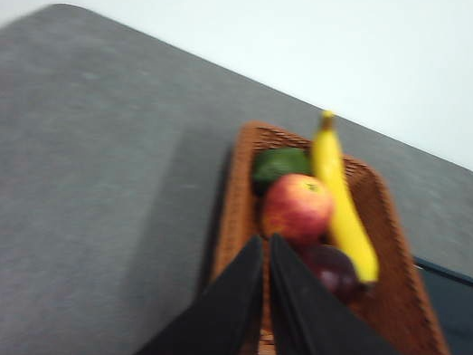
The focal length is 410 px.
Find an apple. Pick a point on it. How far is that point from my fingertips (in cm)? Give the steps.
Where the fingertips would meet: pixel (269, 246), depth ≈ 12.3 cm
Apple: pixel (297, 206), depth ≈ 38.0 cm
Ahead = object depth − fingertip depth = 38.0 − 12.3 = 25.7 cm
Right of the fingertips ≈ 2.8 cm
Down from the fingertips ≈ 2.5 cm
Total distance = √(ahead² + right² + down²) = √(25.7² + 2.8² + 2.5²) = 26.0 cm
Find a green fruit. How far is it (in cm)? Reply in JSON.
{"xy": [280, 165], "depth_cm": 44.3}
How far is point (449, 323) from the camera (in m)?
0.447
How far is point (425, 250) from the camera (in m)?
0.548
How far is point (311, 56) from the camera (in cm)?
73.8
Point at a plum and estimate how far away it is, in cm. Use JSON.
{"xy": [332, 270], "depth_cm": 33.2}
